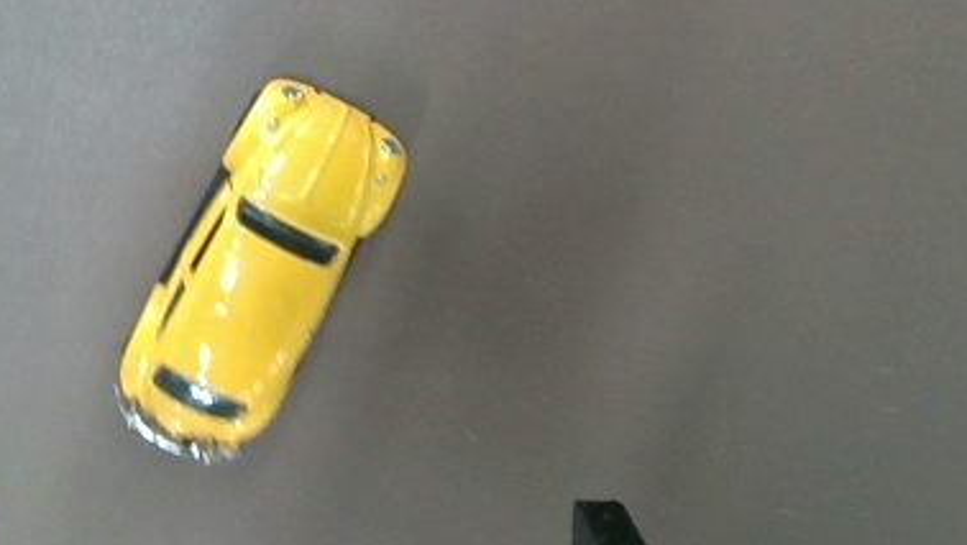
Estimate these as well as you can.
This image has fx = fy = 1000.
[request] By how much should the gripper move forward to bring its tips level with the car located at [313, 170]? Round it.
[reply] 0.10 metres
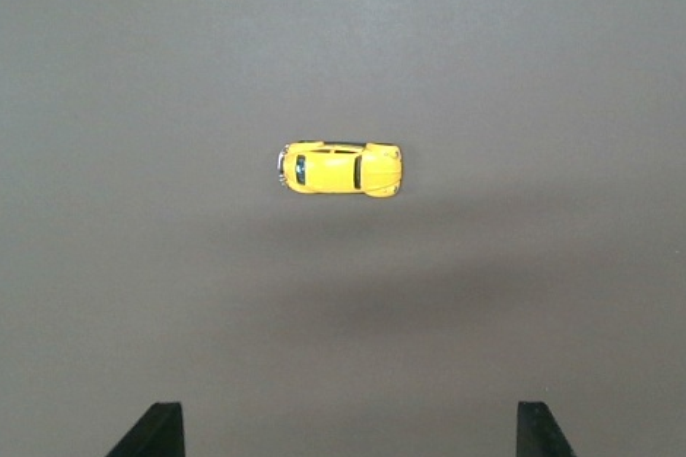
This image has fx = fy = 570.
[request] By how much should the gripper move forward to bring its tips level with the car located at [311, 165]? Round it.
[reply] 0.33 metres
